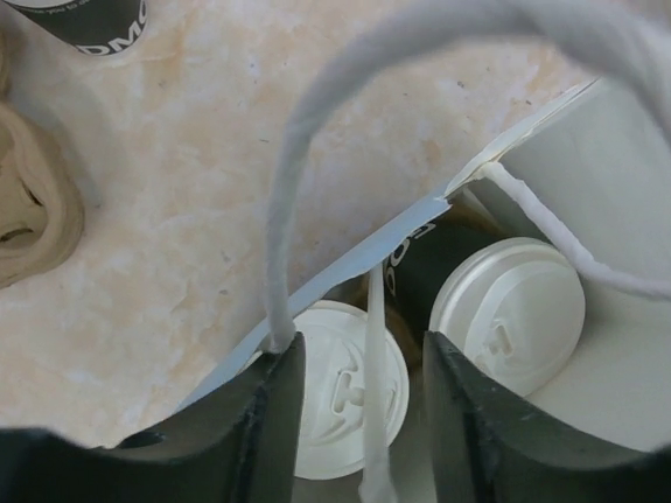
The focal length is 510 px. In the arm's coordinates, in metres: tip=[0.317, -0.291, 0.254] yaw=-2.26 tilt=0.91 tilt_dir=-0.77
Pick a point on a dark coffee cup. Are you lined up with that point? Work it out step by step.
Dark coffee cup: at (95, 23)
Where the gripper would land if lowered vertically: (342, 327)
Gap right in the picture ≈ -0.149 m
Gap up in the picture ≈ 0.183 m
Picture right, in the arm's axes = (cos(yaw), sin(yaw)) = (cos(-2.26), sin(-2.26)) = (-0.636, -0.772)
Picture up, in the arm's axes = (-sin(yaw), cos(yaw)) = (0.772, -0.636)
Move = gap right · picture right + gap up · picture up = -0.149 · (-0.636, -0.772) + 0.183 · (0.772, -0.636) = (0.236, -0.001) m
Target = tip + move = (0.317, -0.291) + (0.236, -0.001) = (0.553, -0.292) m
Length of the move = √(0.236² + (-0.001)²) = 0.236 m
Lined up (within 0.02 m)? 0.236 ≥ 0.02, so no
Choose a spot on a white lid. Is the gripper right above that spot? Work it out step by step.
White lid: at (508, 312)
Where the gripper would land if lowered vertically: (342, 327)
Gap right in the picture ≈ 0.083 m
Gap up in the picture ≈ 0.008 m
Picture right, in the arm's axes = (cos(yaw), sin(yaw)) = (cos(-2.26), sin(-2.26)) = (-0.636, -0.772)
Picture up, in the arm's axes = (-sin(yaw), cos(yaw)) = (0.772, -0.636)
Move = gap right · picture right + gap up · picture up = 0.083 · (-0.636, -0.772) + 0.008 · (0.772, -0.636) = (-0.047, -0.069) m
Target = tip + move = (0.317, -0.291) + (-0.047, -0.069) = (0.270, -0.360) m
Length of the move = √((-0.047)² + (-0.069)²) = 0.083 m
Lined up (within 0.02 m)? 0.083 ≥ 0.02, so no
